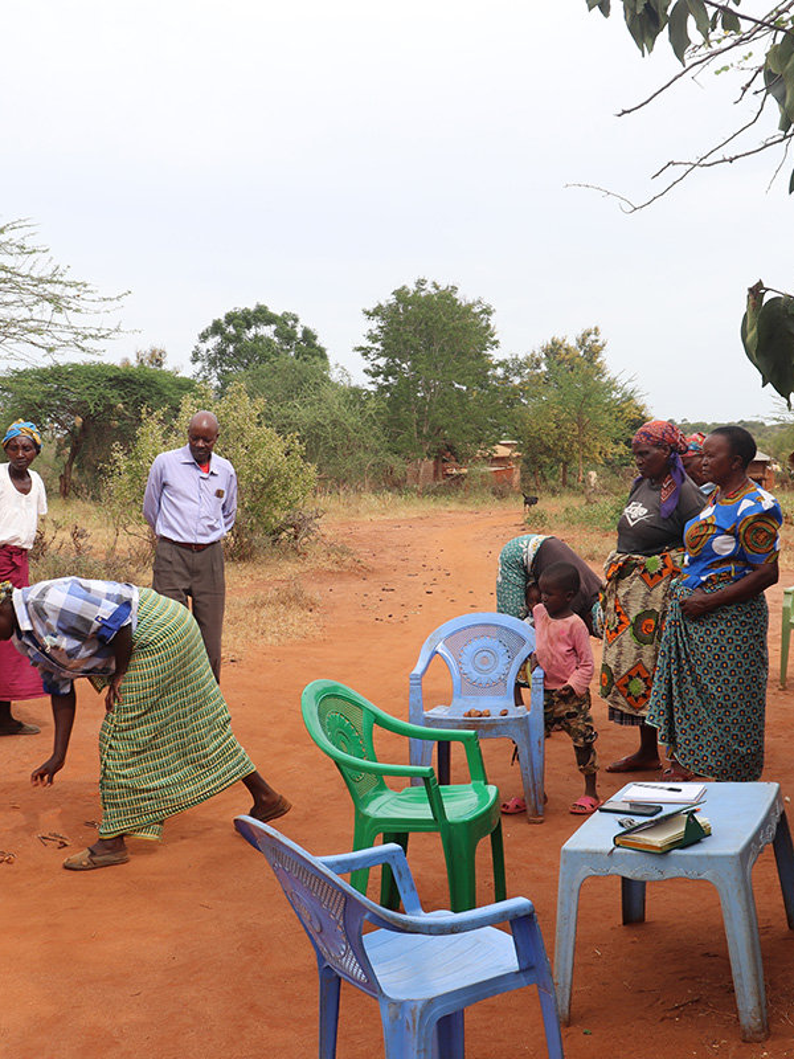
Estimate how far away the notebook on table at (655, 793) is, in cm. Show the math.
Edge pixels: (607, 800), (715, 783)
Actual size: about 36.1 cm
Size in pixels = sqrt((715 - 607)^2 + (800 - 783)^2) = 109 px
Focal length: about 1050 px
Depth = focal length * actual size / size in pixels = 1050 * 36.1 / 109 = 347.8 cm
